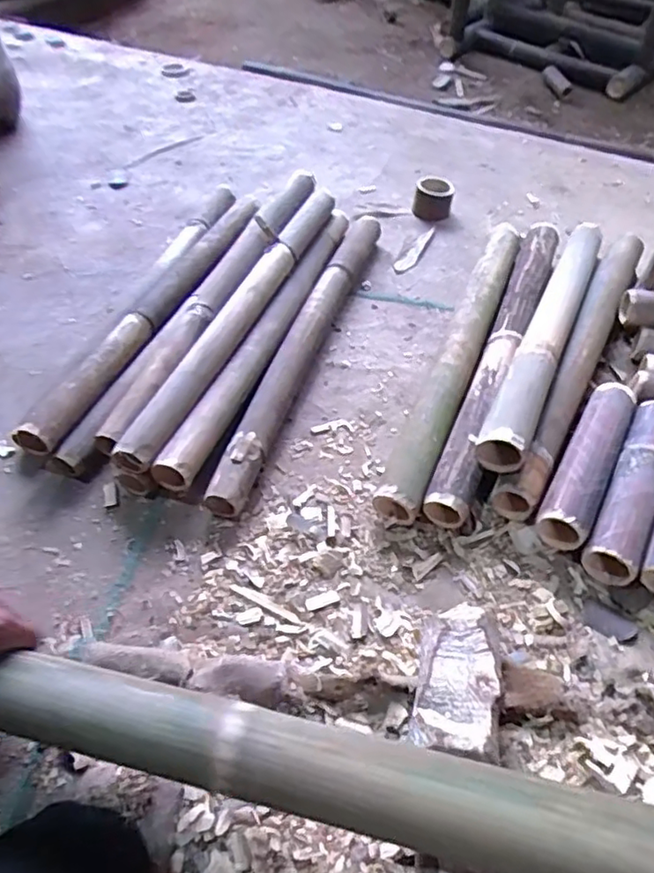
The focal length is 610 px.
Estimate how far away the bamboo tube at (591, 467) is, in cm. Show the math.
Edges: (621, 384), (553, 548)
Actual span ≈ 22.3 cm
Span in the image = √((621 - 553)² + (548 - 384)²) = 178 px
Depth = focal length × actual span / span in the image = 610 × 22.3 / 178 = 76.4 cm
